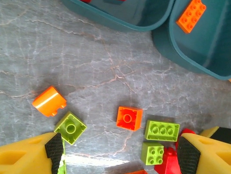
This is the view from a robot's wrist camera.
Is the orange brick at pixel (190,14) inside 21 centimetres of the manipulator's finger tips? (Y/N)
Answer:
N
